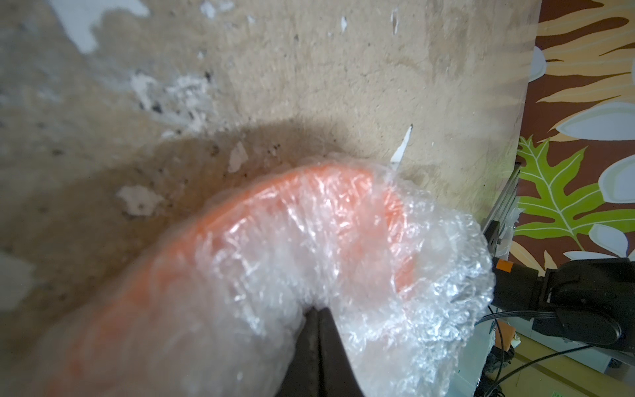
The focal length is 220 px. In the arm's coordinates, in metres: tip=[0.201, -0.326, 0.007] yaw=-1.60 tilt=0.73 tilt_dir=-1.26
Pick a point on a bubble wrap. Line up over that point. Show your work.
Bubble wrap: at (331, 235)
Where the gripper would land: (304, 309)
Gap right in the image ~ 0.005 m
Gap up in the image ~ 0.037 m
Image right, in the arm's axes = (cos(yaw), sin(yaw)) = (cos(-1.60), sin(-1.60)) = (-0.029, -1.000)
Image up, in the arm's axes = (-sin(yaw), cos(yaw)) = (1.000, -0.029)
Move = gap right * image right + gap up * image up = 0.005 * (-0.029, -1.000) + 0.037 * (1.000, -0.029) = (0.037, -0.006) m
New position = tip + move = (0.201, -0.326) + (0.037, -0.006) = (0.238, -0.332) m
Length of the move = sqrt(0.037**2 + (-0.006)**2) = 0.037 m
Lined up to begin with (within 0.02 m)? 0.037 >= 0.02, so no
